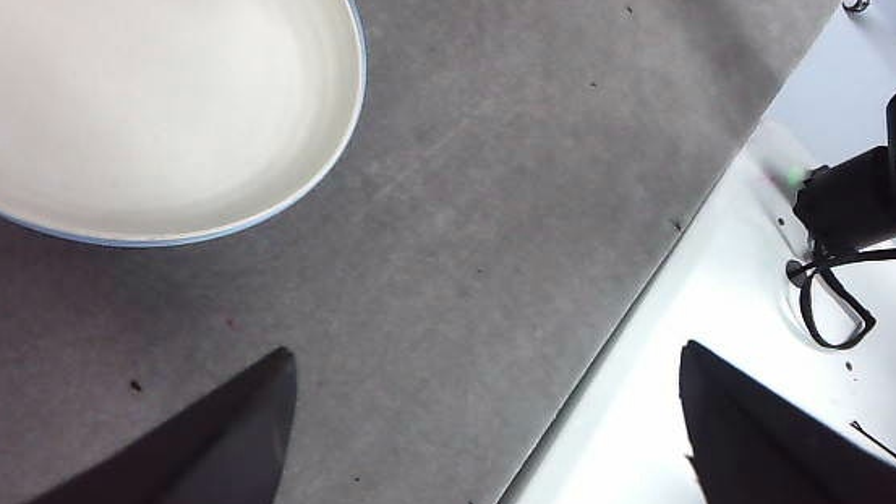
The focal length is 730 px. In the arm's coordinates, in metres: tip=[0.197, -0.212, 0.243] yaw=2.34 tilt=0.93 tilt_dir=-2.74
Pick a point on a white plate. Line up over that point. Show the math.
White plate: pixel (166, 70)
Where the gripper would land: (260, 493)
Gap right in the picture: about -0.068 m
Gap up in the picture: about 0.159 m
Picture right, in the arm's axes = (cos(yaw), sin(yaw)) = (cos(2.34), sin(2.34)) = (-0.696, 0.718)
Picture up, in the arm's axes = (-sin(yaw), cos(yaw)) = (-0.718, -0.696)
Move = gap right * picture right + gap up * picture up = -0.068 * (-0.696, 0.718) + 0.159 * (-0.718, -0.696) = (-0.067, -0.159) m
New position = tip + move = (0.197, -0.212) + (-0.067, -0.159) = (0.130, -0.371) m
Length of the move = sqrt((-0.067)^2 + (-0.159)^2) = 0.173 m
Lined up before the move (within 0.02 m)? 0.173 >= 0.02, so no
